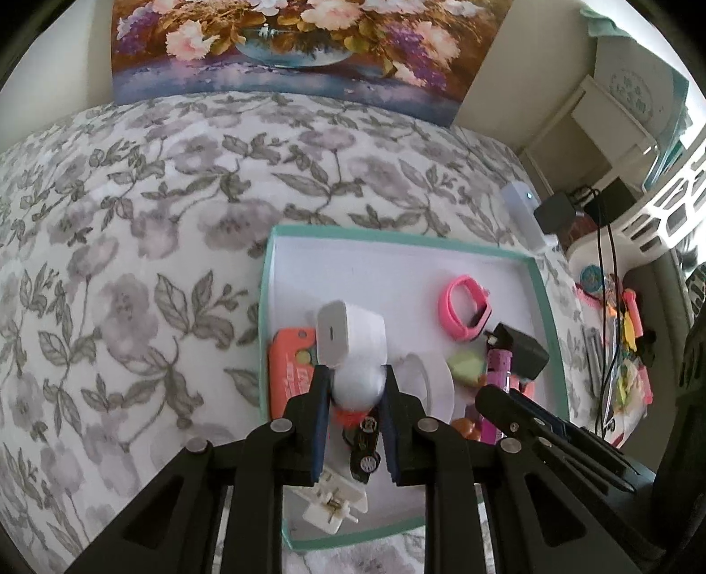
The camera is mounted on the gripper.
Prompt: What is the depth value of the white charger at column 349, row 340 (cm)? Reply in plain English.
Response: The photo places the white charger at column 349, row 340 at a depth of 16.0 centimetres.

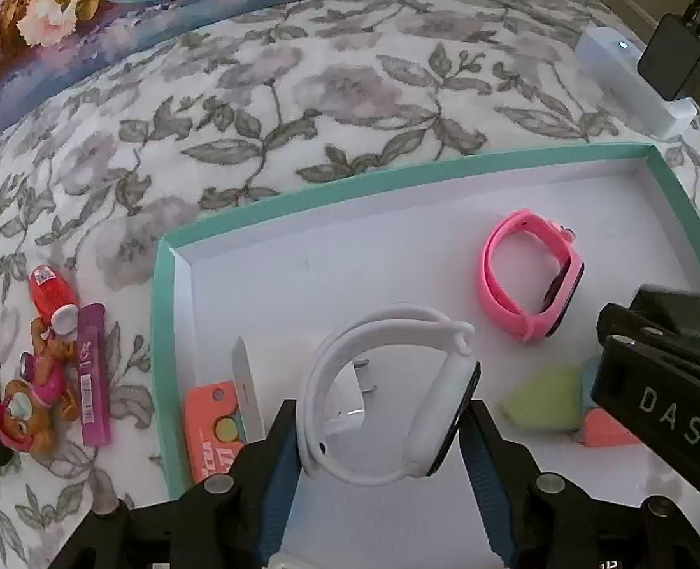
Prompt: What is the depth value of the point at column 342, row 559 (cm)? Reply in plain English.
Response: The photo places the point at column 342, row 559 at a depth of 14.0 centimetres.

